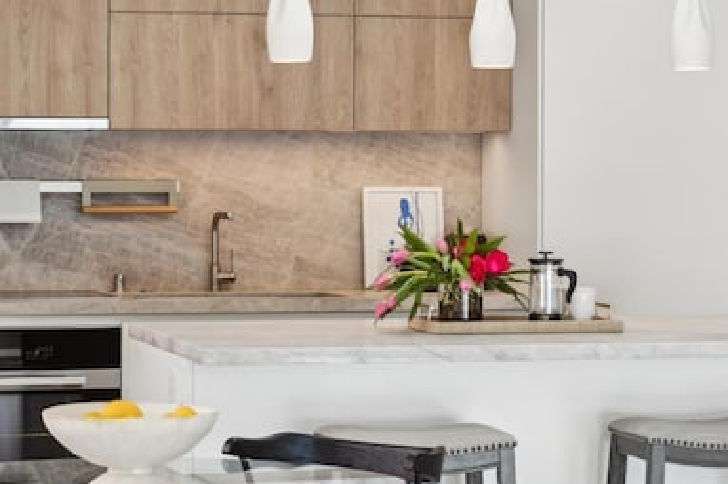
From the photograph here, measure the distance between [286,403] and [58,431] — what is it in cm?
139

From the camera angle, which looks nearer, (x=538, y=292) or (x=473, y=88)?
(x=538, y=292)

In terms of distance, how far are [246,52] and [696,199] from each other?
173cm

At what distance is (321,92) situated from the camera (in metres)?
6.65

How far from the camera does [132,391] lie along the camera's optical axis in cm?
547

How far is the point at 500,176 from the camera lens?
6.98 meters

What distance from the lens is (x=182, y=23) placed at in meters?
6.51

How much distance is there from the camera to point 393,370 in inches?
184

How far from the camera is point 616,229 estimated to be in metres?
6.66

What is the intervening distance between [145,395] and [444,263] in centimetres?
98

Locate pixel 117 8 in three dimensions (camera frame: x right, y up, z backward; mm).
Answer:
(-873, 826, -6462)

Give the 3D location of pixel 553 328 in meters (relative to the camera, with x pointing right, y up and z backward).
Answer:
(0.50, -0.23, -4.86)

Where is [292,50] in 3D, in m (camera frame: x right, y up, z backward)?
(-0.19, 0.50, -4.75)

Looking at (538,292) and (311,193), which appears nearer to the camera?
(538,292)

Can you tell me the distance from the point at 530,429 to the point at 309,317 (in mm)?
1670

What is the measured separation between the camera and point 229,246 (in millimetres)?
7000

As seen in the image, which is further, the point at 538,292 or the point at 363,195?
the point at 363,195

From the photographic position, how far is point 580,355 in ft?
15.1

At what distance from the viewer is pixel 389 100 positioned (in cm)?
670

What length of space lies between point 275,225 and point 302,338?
242cm

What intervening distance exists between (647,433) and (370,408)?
0.69 meters
